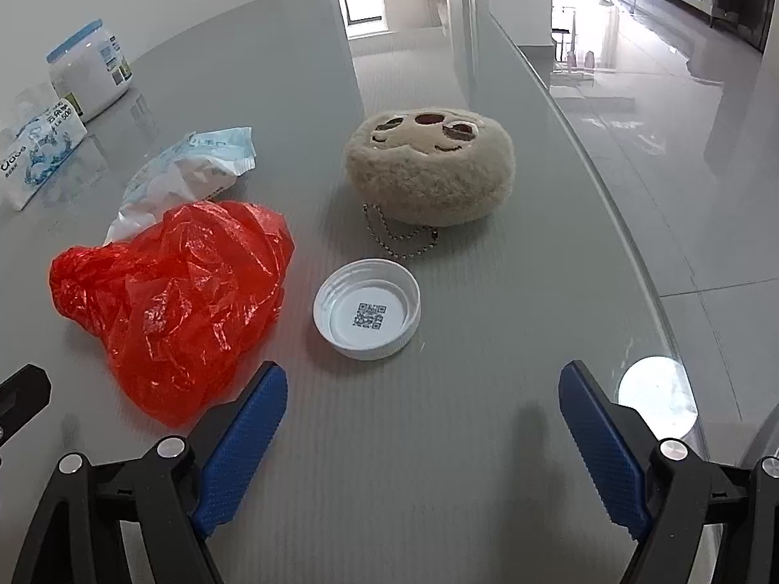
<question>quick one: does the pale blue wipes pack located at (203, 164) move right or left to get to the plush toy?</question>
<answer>Right.</answer>
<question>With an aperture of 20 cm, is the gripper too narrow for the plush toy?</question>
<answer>No.</answer>
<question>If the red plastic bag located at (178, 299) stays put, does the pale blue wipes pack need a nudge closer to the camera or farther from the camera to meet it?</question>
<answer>Closer.</answer>
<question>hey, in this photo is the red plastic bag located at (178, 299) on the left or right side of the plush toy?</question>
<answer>Left.</answer>
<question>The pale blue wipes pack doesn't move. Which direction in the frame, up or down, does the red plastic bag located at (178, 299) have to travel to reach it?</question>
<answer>Up.</answer>
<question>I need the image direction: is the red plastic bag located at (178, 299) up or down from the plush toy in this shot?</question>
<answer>Down.</answer>
